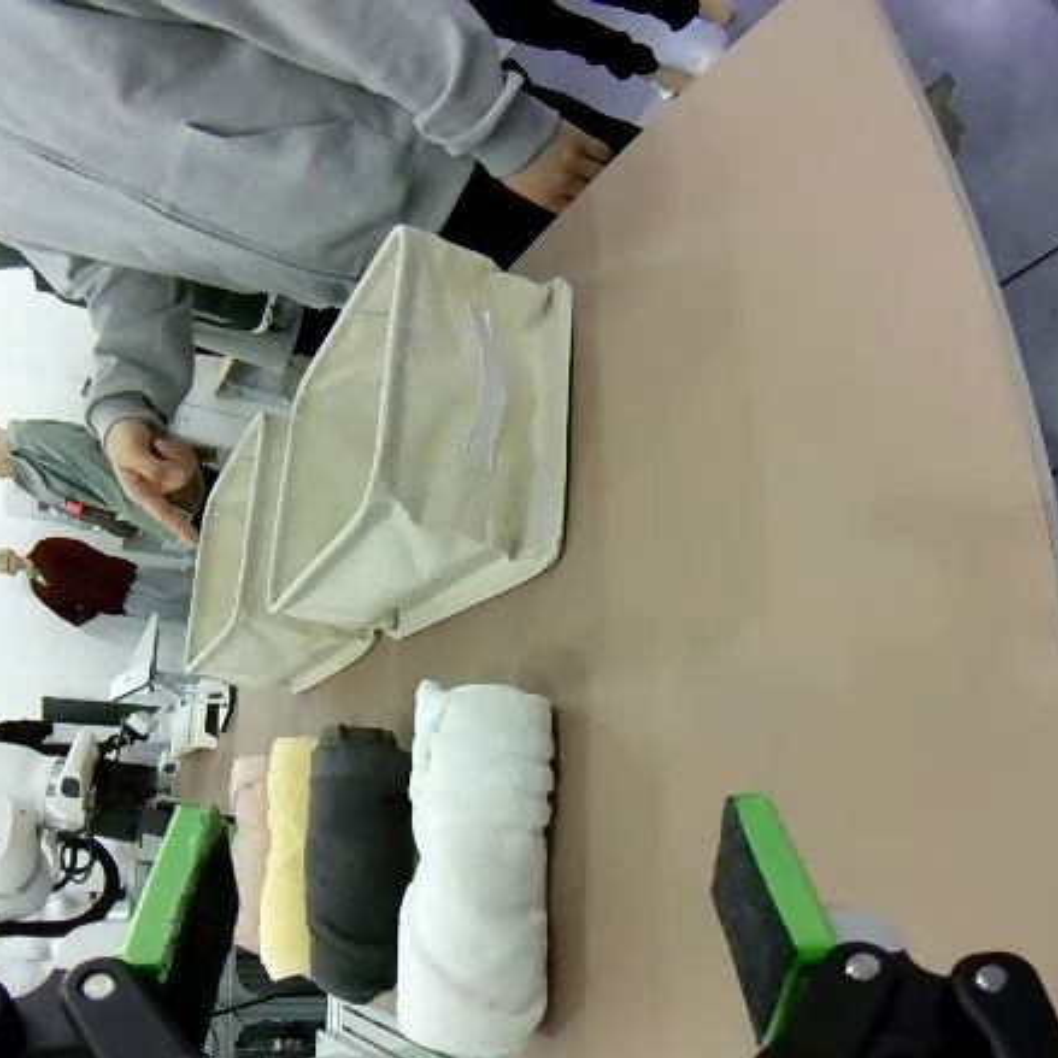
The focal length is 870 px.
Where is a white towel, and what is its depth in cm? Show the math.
Position in the image: (478, 871)
Opposite edges: (414, 868), (547, 873)
Span in the image = √((547 - 414)² + (873 - 868)²) = 133 px
Actual span ≈ 7.5 cm
Distance from the camera = focal length · actual span / span in the image = 870 · 7.5 / 133 = 49.1 cm
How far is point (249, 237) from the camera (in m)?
0.73
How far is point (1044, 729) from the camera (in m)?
0.26
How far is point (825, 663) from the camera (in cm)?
35.1
